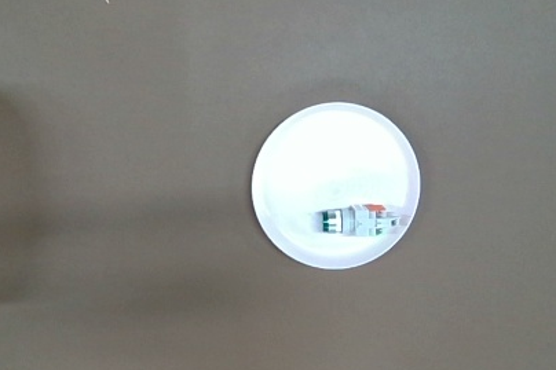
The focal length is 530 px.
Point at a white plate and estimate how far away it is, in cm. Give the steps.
Position in the image: (337, 156)
Opposite edges: (252, 185), (419, 185)
Span in the image = 419 - 252 = 167 px
Real span ≈ 18.4 cm
Depth = focal length × real span / span in the image = 530 × 18.4 / 167 = 58.4 cm
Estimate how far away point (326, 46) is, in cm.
57.8
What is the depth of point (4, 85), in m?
0.596
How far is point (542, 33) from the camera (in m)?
0.568
